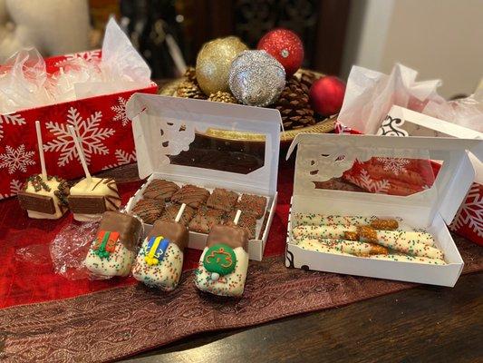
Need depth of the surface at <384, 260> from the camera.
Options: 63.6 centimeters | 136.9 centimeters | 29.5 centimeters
63.6 centimeters
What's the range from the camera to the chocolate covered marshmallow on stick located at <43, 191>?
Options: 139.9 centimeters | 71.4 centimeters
71.4 centimeters
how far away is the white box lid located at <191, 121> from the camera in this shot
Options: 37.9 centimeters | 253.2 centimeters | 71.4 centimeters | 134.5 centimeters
71.4 centimeters
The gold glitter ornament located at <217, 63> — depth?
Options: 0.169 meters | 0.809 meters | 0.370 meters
0.809 meters
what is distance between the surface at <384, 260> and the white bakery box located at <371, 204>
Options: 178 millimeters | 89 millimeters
89 millimeters
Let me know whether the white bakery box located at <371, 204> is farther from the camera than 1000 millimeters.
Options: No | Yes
No
